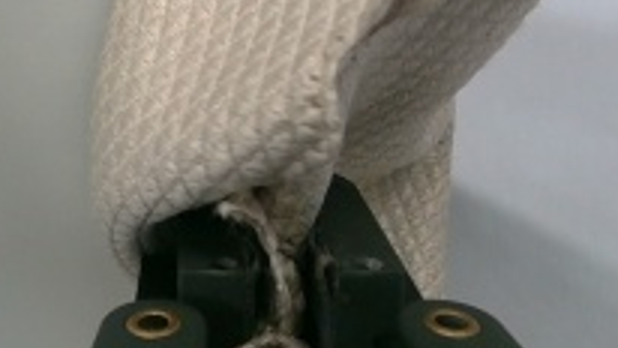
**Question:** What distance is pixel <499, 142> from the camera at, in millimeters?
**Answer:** approx. 159 millimeters

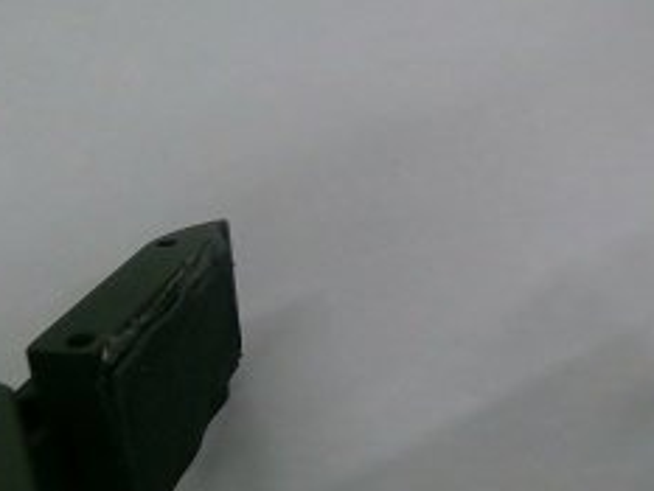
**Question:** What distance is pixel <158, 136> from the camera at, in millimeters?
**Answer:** approx. 141 millimeters

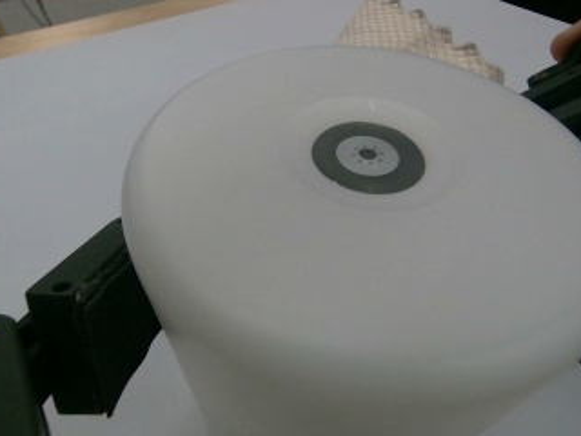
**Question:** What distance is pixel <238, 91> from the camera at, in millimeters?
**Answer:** approx. 78 millimeters

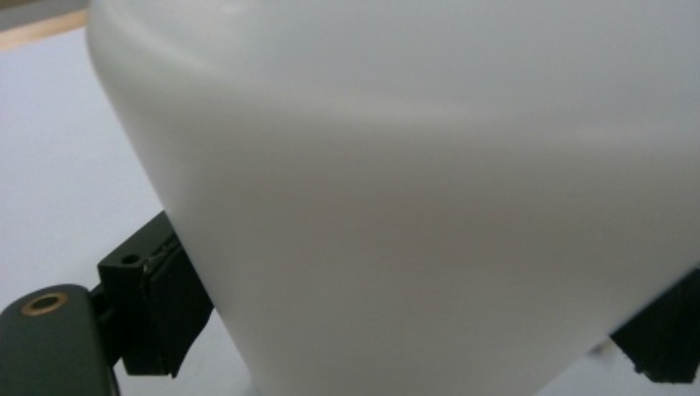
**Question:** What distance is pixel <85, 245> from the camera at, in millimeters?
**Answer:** approx. 159 millimeters

